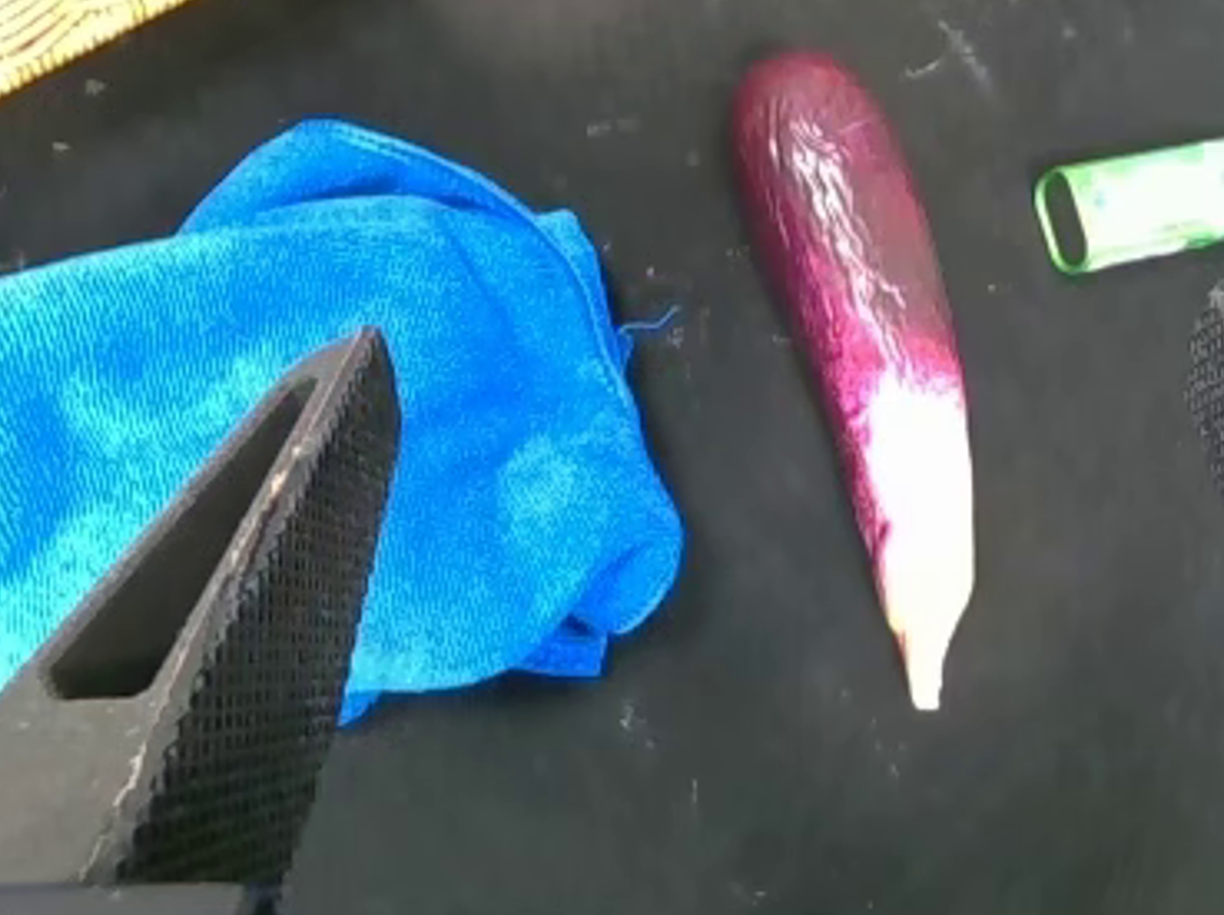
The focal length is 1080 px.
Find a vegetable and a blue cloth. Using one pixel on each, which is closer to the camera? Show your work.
Vegetable: pixel (834, 210), depth: about 26.8 cm
Blue cloth: pixel (44, 392), depth: about 19.3 cm
Depths: 19.3 < 26.8
Closer: blue cloth
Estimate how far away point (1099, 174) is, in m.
0.314
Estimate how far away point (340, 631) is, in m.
0.101
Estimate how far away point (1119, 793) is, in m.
0.289
